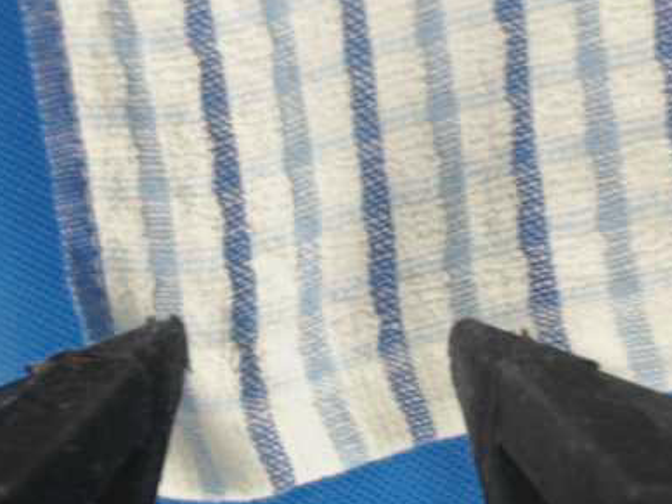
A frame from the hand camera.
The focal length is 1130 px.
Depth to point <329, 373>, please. 7.4 inches
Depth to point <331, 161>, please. 7.4 inches
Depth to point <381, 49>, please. 7.3 inches
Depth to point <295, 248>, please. 7.4 inches
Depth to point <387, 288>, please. 7.4 inches
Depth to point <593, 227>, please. 7.3 inches
